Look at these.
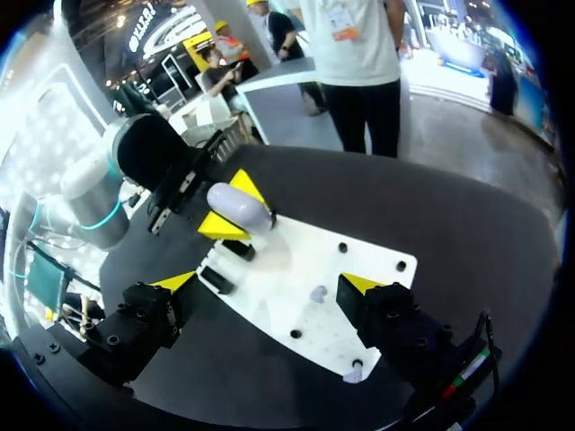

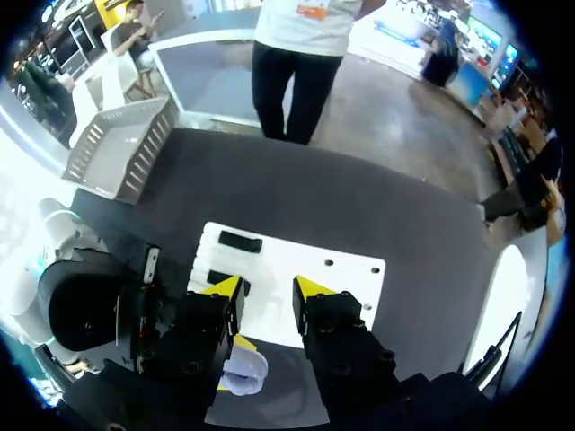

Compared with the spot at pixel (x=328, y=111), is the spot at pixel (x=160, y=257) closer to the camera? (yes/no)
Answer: yes
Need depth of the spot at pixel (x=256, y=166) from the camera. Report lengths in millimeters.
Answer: 323 mm
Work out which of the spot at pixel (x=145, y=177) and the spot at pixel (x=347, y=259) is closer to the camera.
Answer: the spot at pixel (x=347, y=259)
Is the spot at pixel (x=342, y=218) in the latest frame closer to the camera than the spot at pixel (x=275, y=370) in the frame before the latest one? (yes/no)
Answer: no
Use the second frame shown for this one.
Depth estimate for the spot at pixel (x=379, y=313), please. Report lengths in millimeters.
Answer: 239 mm
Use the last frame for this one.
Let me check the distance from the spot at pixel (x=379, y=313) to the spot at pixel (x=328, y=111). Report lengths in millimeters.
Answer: 1393 mm
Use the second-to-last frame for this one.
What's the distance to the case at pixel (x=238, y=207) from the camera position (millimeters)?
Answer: 133 mm
